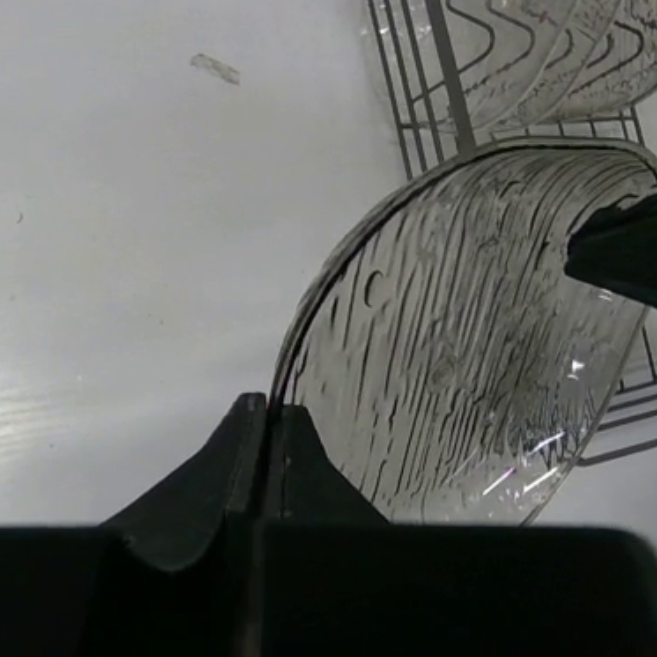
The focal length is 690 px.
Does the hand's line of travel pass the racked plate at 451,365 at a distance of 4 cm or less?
no

